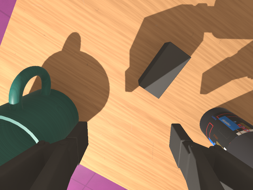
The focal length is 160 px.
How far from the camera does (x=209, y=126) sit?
18.8cm

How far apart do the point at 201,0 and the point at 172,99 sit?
0.118 metres

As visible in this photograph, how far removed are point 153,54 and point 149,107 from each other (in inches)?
2.70

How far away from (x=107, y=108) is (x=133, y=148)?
0.072 metres

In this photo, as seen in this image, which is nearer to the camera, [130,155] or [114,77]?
[114,77]

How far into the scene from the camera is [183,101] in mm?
205

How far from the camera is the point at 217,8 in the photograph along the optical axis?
0.173 m

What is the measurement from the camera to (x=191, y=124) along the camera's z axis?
21.4 centimetres

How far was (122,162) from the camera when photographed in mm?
236

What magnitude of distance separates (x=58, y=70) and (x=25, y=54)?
0.044m

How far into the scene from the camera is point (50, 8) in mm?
180

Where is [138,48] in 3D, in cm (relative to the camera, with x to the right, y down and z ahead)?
(1.5, -5.6, 18.8)

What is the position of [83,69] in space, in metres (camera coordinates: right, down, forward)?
(-0.055, -0.033, 0.198)

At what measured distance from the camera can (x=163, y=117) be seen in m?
0.212

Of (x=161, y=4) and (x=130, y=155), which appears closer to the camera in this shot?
(x=161, y=4)

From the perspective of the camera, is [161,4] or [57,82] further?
[57,82]

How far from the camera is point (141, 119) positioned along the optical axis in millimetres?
215
